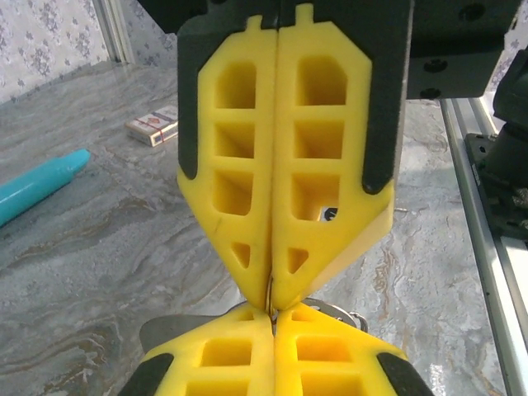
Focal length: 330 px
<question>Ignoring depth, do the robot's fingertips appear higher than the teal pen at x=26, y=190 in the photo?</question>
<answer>no</answer>
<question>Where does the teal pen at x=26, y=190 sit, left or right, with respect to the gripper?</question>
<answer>left</answer>
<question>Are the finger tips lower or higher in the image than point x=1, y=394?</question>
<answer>higher</answer>
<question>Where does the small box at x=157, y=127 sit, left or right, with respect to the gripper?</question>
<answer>left</answer>
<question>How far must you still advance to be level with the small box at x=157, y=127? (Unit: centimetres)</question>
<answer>~37.8 cm</answer>
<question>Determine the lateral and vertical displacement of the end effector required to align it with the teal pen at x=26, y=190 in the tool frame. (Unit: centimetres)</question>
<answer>left: 25.8 cm, then down: 6.6 cm</answer>
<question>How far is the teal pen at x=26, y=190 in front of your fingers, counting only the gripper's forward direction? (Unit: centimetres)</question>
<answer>~23.6 cm</answer>
